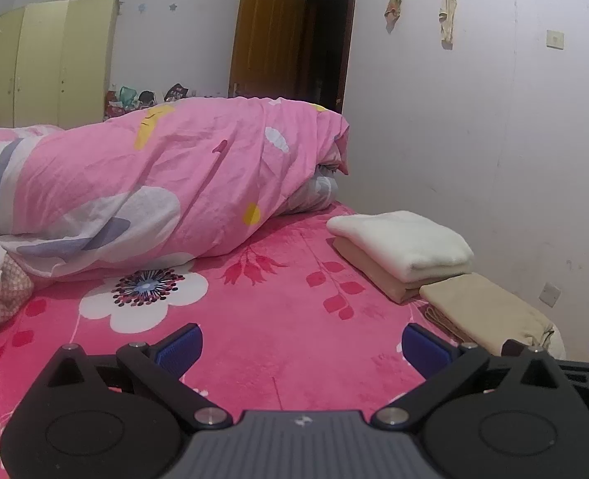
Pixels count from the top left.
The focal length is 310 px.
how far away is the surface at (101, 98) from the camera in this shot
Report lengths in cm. Roughly 163.1 cm.
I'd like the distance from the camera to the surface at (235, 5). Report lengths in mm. Approximately 2075 mm.
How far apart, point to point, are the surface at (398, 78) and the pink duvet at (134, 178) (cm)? Around 164.6 cm, point to point.
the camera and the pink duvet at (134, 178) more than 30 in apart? no
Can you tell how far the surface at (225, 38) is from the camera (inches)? The depth is 85.5 in.
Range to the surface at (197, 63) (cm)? The depth is 216.4 cm.
